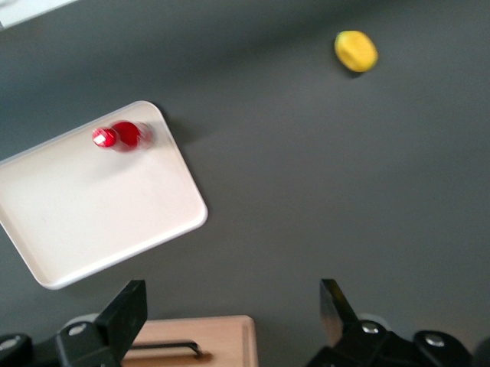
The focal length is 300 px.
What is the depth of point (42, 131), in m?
0.550
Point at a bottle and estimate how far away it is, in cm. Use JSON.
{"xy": [122, 137], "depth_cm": 43.0}
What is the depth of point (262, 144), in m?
0.588
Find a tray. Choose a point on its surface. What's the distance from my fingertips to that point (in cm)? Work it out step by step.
Where the fingertips would meet: at (229, 285), depth ~ 15.5 cm
Tray: at (99, 206), depth ~ 57.8 cm
Ahead = object depth - fingertip depth = 57.8 - 15.5 = 42.3 cm
Right of the fingertips ~ -28.3 cm
Down from the fingertips ~ -0.8 cm
Distance = sqrt(ahead**2 + right**2 + down**2) = sqrt(42.3**2 + (-28.3)**2 + (-0.8)**2) = 50.9 cm
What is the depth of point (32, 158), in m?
0.554
